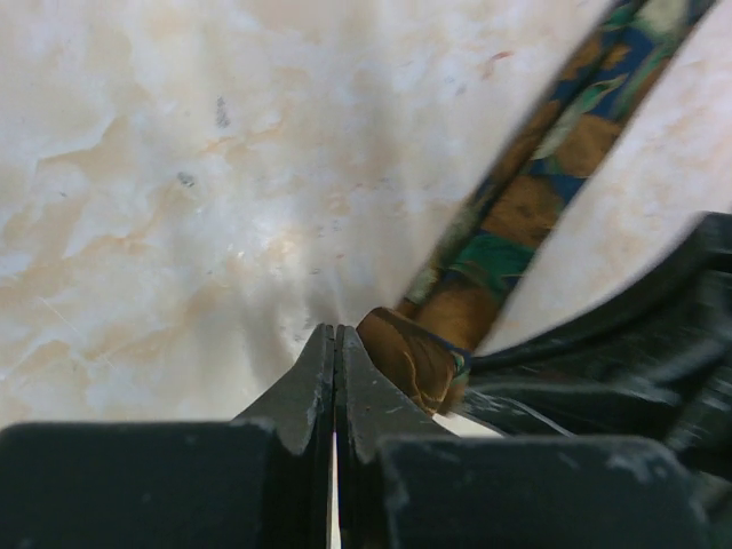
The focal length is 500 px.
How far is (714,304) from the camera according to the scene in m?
0.13

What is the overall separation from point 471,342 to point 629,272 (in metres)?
0.14

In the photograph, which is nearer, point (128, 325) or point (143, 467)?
point (143, 467)

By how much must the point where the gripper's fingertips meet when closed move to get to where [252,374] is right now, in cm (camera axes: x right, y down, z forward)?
(-3.2, 1.7, 2.9)

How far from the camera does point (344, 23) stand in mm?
185

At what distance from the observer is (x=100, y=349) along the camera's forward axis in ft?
0.49

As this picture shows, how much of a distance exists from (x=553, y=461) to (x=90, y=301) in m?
0.15

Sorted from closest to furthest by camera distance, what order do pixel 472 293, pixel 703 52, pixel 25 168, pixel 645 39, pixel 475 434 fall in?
pixel 25 168 → pixel 472 293 → pixel 475 434 → pixel 645 39 → pixel 703 52

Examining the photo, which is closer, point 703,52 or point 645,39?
point 645,39

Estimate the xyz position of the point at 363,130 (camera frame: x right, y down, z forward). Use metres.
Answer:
(-0.002, -0.056, 0.193)

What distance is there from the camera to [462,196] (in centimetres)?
22.3

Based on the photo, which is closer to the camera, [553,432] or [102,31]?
[102,31]

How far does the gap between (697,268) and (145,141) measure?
0.17 m

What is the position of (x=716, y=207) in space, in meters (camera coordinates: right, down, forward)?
(0.235, -0.045, 0.344)

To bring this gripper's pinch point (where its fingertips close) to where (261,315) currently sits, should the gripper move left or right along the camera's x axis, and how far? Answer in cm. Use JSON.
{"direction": "left", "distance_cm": 2.9}

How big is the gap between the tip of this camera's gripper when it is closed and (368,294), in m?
0.05

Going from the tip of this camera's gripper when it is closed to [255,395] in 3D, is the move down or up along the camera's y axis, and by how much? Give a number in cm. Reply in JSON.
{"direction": "down", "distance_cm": 2.5}

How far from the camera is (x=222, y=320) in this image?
170mm

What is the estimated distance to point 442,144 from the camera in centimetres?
21.5

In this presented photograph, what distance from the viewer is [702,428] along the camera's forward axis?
0.14 metres

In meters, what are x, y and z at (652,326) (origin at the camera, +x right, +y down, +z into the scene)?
(0.085, 0.015, 0.151)

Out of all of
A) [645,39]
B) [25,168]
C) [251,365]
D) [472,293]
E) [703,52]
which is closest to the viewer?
[25,168]

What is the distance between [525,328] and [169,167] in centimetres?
18.4

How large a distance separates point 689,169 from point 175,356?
12.78 inches

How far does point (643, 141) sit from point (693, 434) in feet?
0.67

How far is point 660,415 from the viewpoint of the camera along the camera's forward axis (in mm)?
152

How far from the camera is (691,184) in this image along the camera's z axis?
1.063ft
